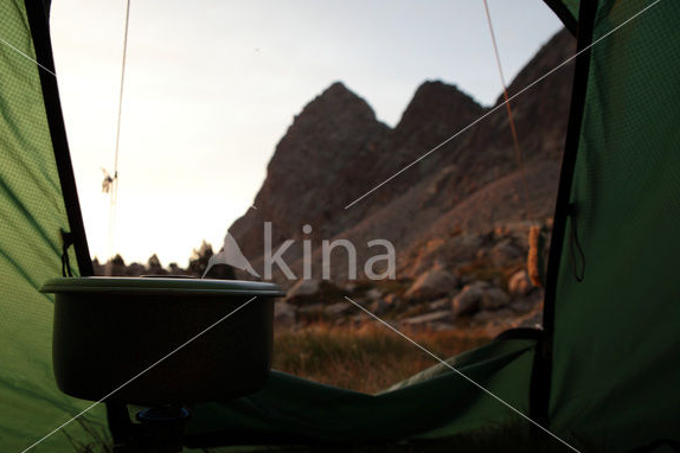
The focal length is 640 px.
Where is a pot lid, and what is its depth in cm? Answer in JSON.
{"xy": [164, 286], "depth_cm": 50.2}
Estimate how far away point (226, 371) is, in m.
0.515
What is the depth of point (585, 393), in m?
0.638
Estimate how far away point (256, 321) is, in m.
0.525
